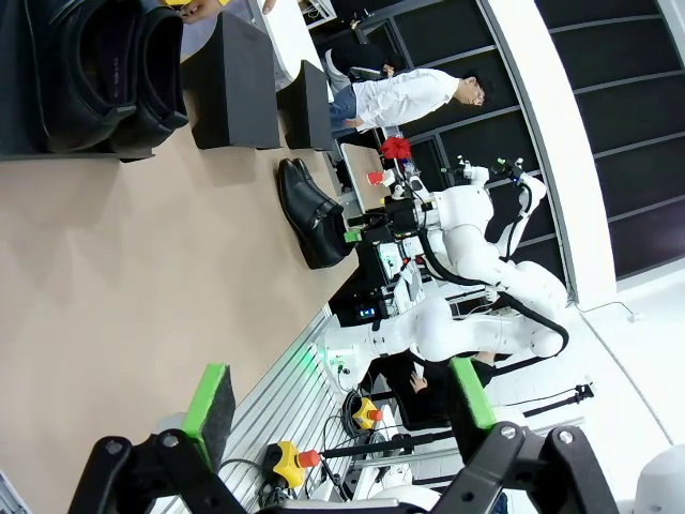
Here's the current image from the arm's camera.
point (653, 145) z-depth: 3.2 m.
camera-to-point (381, 247) distance: 2.3 m.
3D distance between point (653, 145) and point (564, 202): 1.4 m.
point (564, 202) distance from lens: 3.7 m.
point (91, 191) → point (572, 210) length: 4.4 m.
camera-nearest of point (572, 210) and point (91, 191): Point (91, 191).
camera-to-point (562, 157) distance: 3.6 m.
point (635, 260) range from camera: 3.6 m.
